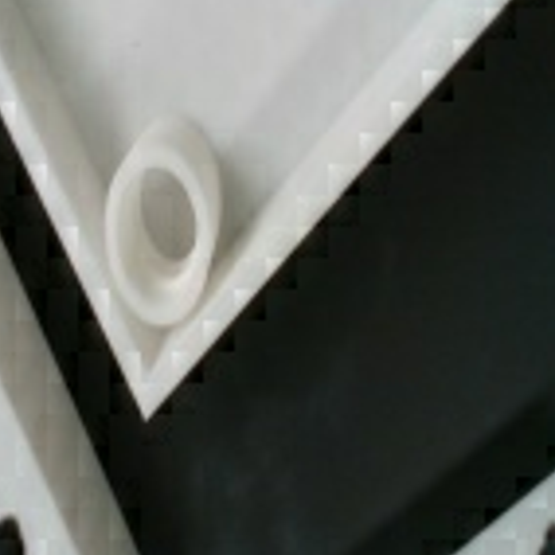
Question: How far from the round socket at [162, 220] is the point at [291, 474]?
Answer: It's about 6.9 cm.

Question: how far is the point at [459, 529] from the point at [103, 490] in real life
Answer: My estimate is 12.7 cm.

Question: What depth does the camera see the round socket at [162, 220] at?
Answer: Close to 20.9 cm.

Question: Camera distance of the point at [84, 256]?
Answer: About 18.1 cm from the camera.

